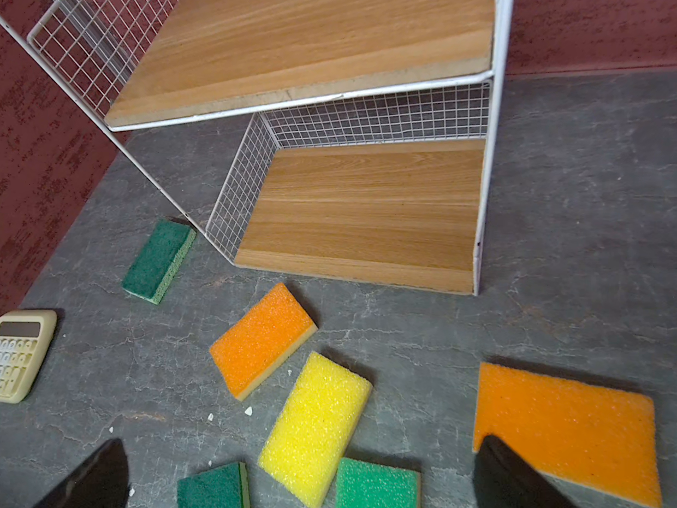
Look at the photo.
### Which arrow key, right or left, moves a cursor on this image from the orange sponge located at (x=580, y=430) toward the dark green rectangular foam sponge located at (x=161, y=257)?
Left

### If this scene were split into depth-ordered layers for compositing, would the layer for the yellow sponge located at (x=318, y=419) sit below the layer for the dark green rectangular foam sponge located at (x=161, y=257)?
No

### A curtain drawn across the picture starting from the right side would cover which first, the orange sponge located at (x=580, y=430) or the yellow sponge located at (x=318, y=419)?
The orange sponge

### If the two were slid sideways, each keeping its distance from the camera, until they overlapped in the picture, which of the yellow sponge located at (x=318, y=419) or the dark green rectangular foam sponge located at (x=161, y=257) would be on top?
The yellow sponge

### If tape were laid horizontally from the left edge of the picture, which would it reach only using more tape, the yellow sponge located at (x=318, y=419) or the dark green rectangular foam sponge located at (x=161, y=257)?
The yellow sponge

